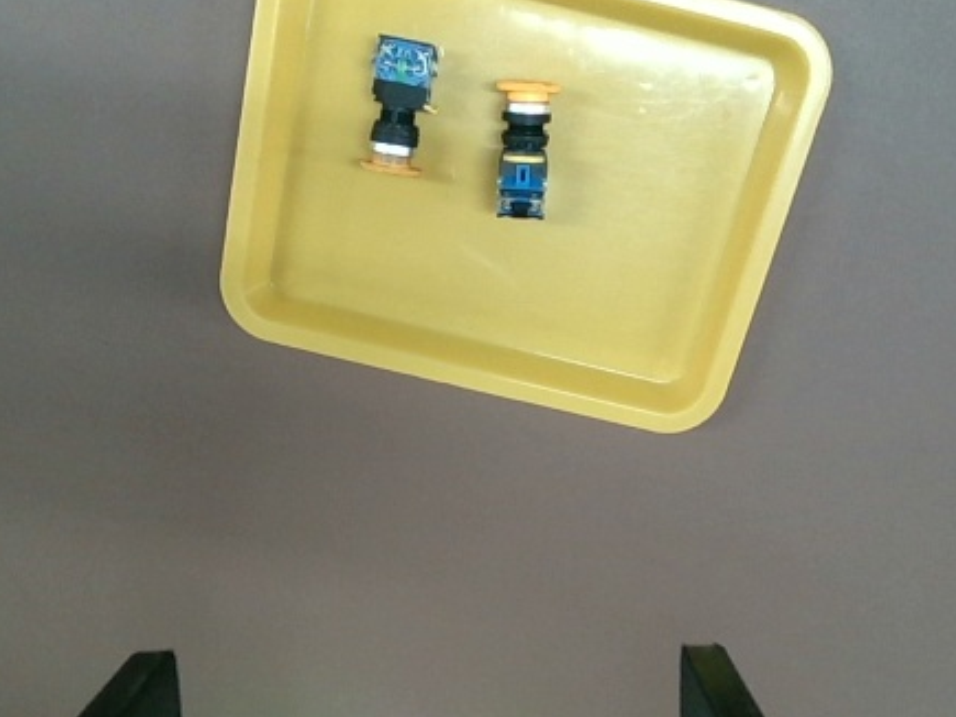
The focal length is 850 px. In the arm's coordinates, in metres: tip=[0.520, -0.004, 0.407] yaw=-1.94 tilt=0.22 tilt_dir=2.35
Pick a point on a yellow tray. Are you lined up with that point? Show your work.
Yellow tray: pixel (609, 309)
Spot straight below the gripper: (518, 249)
Error right in the image ≈ 0.060 m
Error up in the image ≈ -0.039 m
Image right, in the arm's axes = (cos(yaw), sin(yaw)) = (cos(-1.94), sin(-1.94)) = (-0.361, -0.933)
Image up, in the arm's axes = (-sin(yaw), cos(yaw)) = (0.933, -0.361)
Move = error right × image right + error up × image up = 0.060 × (-0.361, -0.933) + (-0.039) × (0.933, -0.361) = (-0.058, -0.042) m
Goal = tip + move = (0.520, -0.004) + (-0.058, -0.042) = (0.462, -0.046) m
Distance to move = √((-0.058)² + (-0.042)²) = 0.072 m
Lined up (within 0.02 m)? 0.072 ≥ 0.02, so no
